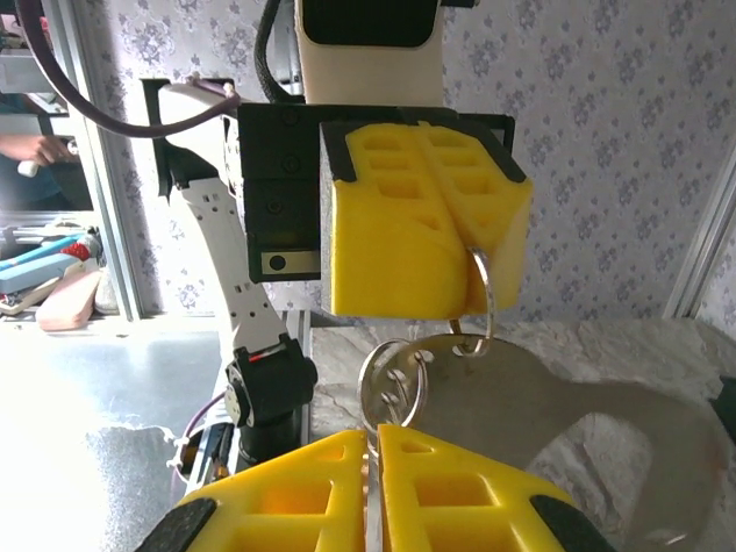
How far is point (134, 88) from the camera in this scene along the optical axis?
62.5 cm

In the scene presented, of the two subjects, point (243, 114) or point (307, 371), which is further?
point (307, 371)

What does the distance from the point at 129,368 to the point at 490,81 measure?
675 mm

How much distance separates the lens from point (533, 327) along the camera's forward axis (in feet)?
2.595

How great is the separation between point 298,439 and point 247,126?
442 mm

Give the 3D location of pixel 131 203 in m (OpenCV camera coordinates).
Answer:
(-0.364, -0.111, 0.696)

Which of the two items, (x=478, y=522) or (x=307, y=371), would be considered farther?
(x=307, y=371)

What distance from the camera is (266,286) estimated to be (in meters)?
0.781

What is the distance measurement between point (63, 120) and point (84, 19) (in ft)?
0.752

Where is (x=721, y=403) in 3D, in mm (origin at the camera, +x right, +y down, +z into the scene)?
(481, 174, 610)

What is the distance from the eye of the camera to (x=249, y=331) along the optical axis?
1.485 ft

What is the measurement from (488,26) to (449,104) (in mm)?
115

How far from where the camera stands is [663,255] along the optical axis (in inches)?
33.26

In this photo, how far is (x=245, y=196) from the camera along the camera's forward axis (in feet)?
0.507

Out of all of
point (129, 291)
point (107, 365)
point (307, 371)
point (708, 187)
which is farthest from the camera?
point (708, 187)

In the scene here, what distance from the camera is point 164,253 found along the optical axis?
73.8cm

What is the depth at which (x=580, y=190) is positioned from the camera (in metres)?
0.766

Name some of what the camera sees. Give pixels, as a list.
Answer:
- keyring [397, 384]
